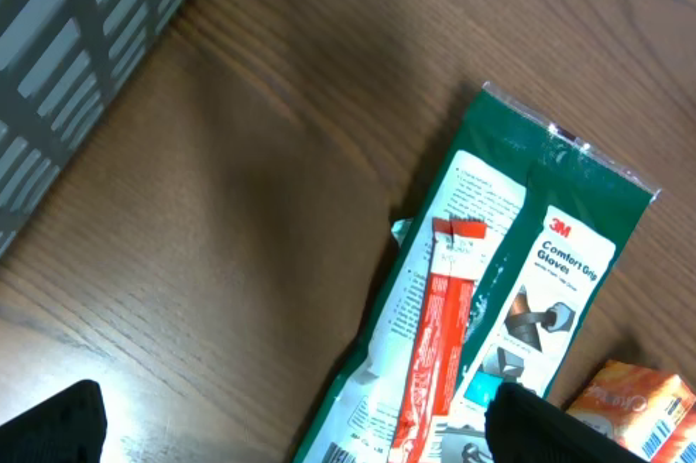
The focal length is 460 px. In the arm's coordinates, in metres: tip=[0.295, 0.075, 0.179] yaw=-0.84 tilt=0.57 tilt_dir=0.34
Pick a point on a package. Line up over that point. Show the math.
Package: pixel (525, 181)
Going straight down, the gripper lands at: (216, 320)
Error right in the picture ≈ 0.179 m
Error up in the picture ≈ 0.086 m
Picture right, in the arm's axes = (cos(yaw), sin(yaw)) = (cos(-0.84), sin(-0.84)) = (0.667, -0.745)
Picture up, in the arm's axes = (-sin(yaw), cos(yaw)) = (0.745, 0.667)
Move = error right × picture right + error up × picture up = 0.179 × (0.667, -0.745) + 0.086 × (0.745, 0.667) = (0.183, -0.076) m
Target = tip + move = (0.295, 0.075) + (0.183, -0.076) = (0.478, -0.001) m
Length of the move = √(0.183² + (-0.076)²) = 0.198 m
Lined up already (within 0.02 m)? 0.198 ≥ 0.02, so no
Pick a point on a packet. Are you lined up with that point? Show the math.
Packet: pixel (686, 451)
Going straight down, the gripper lands at: (216, 320)
Error right in the picture ≈ 0.288 m
Error up in the picture ≈ -0.080 m
Picture right, in the arm's axes = (cos(yaw), sin(yaw)) = (cos(-0.84), sin(-0.84)) = (0.667, -0.745)
Picture up, in the arm's axes = (-sin(yaw), cos(yaw)) = (0.745, 0.667)
Move = error right × picture right + error up × picture up = 0.288 × (0.667, -0.745) + (-0.080) × (0.745, 0.667) = (0.132, -0.268) m
Target = tip + move = (0.295, 0.075) + (0.132, -0.268) = (0.427, -0.193) m
Length of the move = √(0.132² + (-0.268)²) = 0.299 m
Lined up (within 0.02 m)? 0.299 ≥ 0.02, so no
